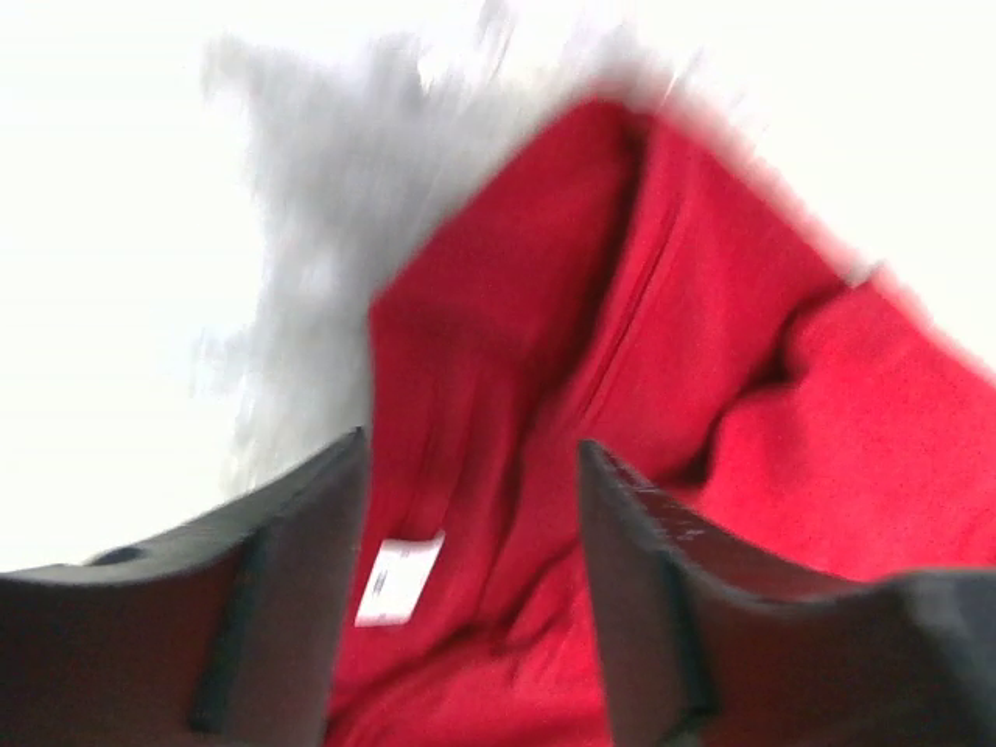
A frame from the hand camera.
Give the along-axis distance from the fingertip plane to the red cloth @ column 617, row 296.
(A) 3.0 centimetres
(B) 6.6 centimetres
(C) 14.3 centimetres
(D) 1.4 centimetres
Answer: (A) 3.0 centimetres
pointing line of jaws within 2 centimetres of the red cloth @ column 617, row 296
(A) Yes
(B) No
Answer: (B) No
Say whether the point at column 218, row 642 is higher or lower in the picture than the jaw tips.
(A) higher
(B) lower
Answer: (B) lower
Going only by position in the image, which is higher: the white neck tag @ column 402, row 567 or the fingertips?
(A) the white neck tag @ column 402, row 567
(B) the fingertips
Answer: (B) the fingertips
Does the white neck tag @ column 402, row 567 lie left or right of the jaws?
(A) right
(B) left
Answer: (B) left
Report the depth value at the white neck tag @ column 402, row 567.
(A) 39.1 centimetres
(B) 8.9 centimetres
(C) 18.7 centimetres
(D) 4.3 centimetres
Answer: (C) 18.7 centimetres
